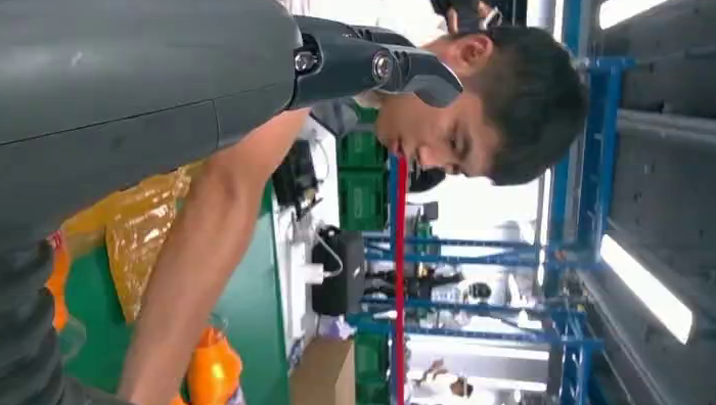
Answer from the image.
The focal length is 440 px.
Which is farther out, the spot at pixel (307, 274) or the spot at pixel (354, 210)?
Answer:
spot at pixel (354, 210)
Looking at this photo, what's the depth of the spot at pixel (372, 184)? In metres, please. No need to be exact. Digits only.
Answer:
2.2
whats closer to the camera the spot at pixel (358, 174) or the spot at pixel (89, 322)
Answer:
spot at pixel (89, 322)
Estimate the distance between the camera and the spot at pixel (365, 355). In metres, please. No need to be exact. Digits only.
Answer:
2.3
